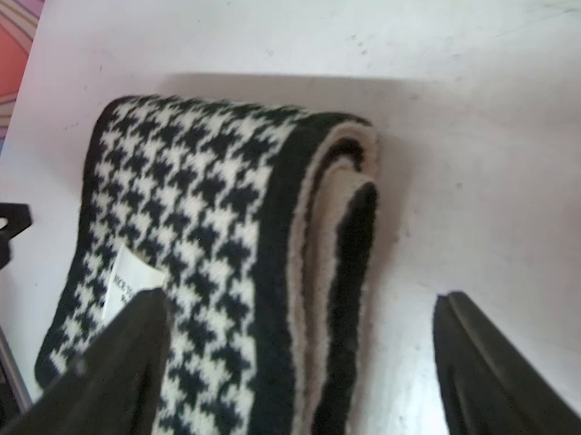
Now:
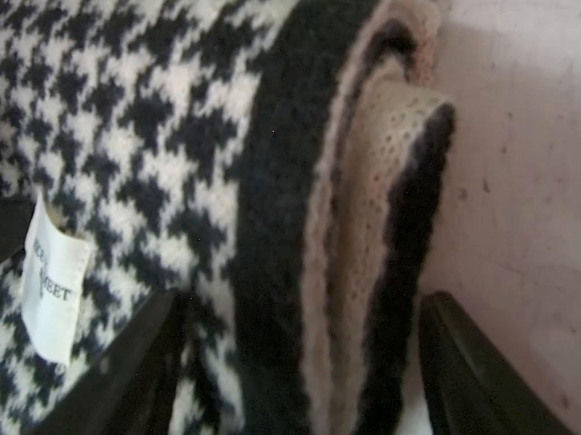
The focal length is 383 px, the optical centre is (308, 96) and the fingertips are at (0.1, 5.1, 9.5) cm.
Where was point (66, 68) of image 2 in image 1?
[159, 159]
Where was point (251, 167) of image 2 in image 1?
[266, 212]
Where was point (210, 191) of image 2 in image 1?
[243, 227]
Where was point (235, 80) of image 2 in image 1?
[260, 169]
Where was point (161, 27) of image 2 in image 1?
[220, 138]
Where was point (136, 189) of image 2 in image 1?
[199, 233]
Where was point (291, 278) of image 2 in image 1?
[287, 273]
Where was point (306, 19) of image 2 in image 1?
[294, 140]
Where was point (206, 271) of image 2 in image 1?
[238, 276]
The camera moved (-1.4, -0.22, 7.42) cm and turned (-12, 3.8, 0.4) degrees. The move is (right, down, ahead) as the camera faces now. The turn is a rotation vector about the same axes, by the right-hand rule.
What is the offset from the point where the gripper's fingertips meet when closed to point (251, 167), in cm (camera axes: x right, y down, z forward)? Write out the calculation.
Match in image 1: (266, 212)
Lens distortion: small, but non-square pixels can throw off triangulation
Depth ≈ 7.9 cm
Right of the camera = (x - centre x) * depth / focal length = (251 - 308) * 7.9 / 383 = -1.2 cm
Down from the camera = (y - centre y) * depth / focal length = (167 - 96) * 7.9 / 383 = 1.5 cm
From the fingertips = (right, down, depth) - fingertips = (-1.2, 1.5, 7.9) - (0.1, 5.1, 9.5) = (-1.3, -3.6, -1.6) cm
If I closed now, would that point be between the fingertips? no
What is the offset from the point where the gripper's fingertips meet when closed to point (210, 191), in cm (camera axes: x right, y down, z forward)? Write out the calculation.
Match in image 1: (243, 227)
Lens distortion: small, but non-square pixels can throw off triangulation
Depth ≈ 8.7 cm
Right of the camera ≈ -2.2 cm
Down from the camera ≈ 2.0 cm
From the fingertips = (right, down, depth) - fingertips = (-2.2, 2.0, 8.7) - (0.1, 5.1, 9.5) = (-2.3, -3.1, -0.8) cm
If I closed now, would that point be between the fingertips? no
